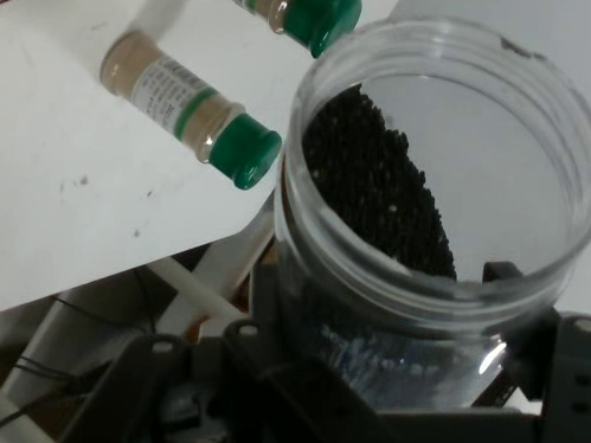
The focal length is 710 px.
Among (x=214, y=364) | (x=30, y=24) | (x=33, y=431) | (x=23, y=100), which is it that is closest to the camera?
(x=214, y=364)

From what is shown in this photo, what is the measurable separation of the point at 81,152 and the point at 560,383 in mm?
352

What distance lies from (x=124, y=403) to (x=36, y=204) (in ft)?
1.066

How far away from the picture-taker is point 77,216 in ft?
1.540

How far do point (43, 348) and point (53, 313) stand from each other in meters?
0.089

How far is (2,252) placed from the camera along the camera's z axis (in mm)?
422

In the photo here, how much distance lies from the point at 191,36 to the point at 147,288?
36.93 inches

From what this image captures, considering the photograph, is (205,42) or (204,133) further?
(205,42)

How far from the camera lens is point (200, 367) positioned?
141 millimetres

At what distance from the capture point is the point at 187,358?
141 mm

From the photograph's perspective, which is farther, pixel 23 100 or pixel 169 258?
pixel 169 258

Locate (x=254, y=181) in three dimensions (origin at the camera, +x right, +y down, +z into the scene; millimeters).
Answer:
(-22, -21, 379)

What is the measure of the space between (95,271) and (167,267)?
0.666 m

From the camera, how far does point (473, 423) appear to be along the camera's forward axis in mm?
117

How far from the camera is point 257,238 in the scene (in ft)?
4.180

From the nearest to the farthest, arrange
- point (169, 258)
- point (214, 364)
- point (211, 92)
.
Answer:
point (214, 364), point (211, 92), point (169, 258)

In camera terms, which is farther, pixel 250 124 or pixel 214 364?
pixel 250 124

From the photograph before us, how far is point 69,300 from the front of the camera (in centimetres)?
131.1

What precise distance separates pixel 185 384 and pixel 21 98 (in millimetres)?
253

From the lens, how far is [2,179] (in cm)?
37.4

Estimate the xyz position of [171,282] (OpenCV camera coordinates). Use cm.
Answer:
(-21.3, 10.5, 122.1)

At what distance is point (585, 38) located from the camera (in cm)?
83.2

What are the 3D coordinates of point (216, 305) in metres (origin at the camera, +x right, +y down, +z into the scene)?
(-0.135, 0.142, 1.216)
